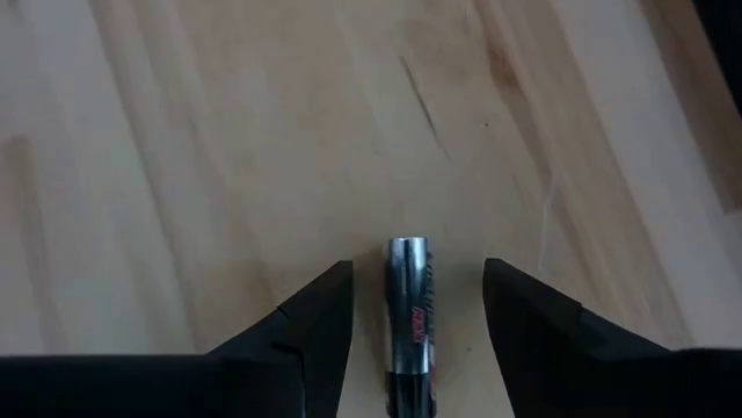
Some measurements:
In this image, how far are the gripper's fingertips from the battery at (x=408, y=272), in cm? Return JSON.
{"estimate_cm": 0.4}

